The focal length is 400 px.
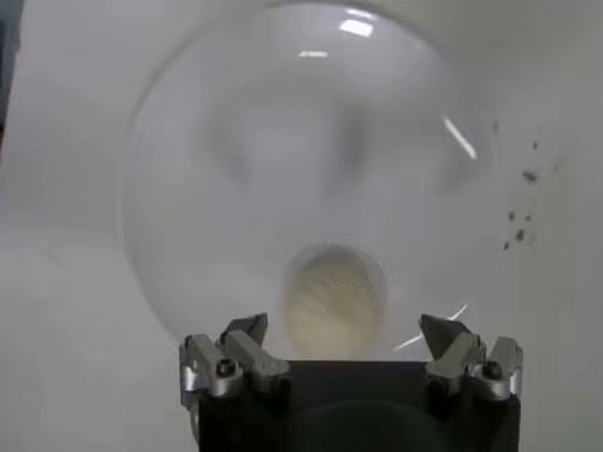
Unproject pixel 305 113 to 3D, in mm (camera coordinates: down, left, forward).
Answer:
(-94, -4, 337)

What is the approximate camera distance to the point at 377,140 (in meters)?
0.34

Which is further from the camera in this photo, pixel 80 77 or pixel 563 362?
pixel 563 362

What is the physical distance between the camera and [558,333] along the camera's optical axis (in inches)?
14.73

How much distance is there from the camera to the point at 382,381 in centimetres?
15.1

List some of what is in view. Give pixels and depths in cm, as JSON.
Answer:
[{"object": "baozi", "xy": [334, 299], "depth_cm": 34.1}]

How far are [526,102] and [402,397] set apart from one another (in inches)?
13.21

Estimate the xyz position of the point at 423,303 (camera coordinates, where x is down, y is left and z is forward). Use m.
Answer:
(0.069, -0.108, 0.351)

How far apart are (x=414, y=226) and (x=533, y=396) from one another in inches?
8.20

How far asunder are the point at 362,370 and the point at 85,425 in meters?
0.28

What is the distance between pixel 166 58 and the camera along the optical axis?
333 mm

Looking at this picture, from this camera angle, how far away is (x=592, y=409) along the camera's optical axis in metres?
0.38

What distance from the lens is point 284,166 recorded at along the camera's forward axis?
0.34 metres

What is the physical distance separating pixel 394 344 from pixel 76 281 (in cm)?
26.6

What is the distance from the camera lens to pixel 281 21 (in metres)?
0.32

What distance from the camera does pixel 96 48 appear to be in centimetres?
32.8

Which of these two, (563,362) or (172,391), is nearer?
(172,391)
